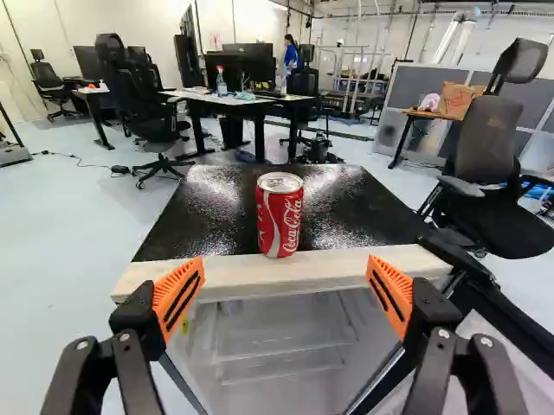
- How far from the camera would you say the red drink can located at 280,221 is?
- 24.6 centimeters
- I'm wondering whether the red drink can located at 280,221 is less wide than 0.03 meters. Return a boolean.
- false
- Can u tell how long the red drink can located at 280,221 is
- 11.2 centimeters
